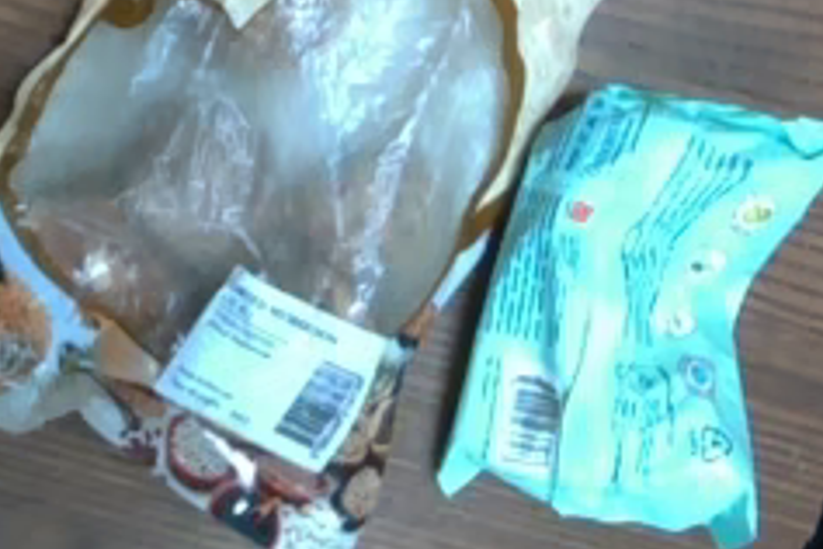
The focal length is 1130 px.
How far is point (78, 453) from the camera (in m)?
0.306
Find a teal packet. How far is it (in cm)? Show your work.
Location: (637, 314)
Edges: (593, 519), (694, 104)
Size in pixels = √((694 - 593)² + (519 - 104)²) = 427 px
Actual size ≈ 11.1 cm
Depth = focal length × actual size / size in pixels = 1130 × 11.1 / 427 = 29.4 cm
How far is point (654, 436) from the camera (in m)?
0.285
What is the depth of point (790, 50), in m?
0.324
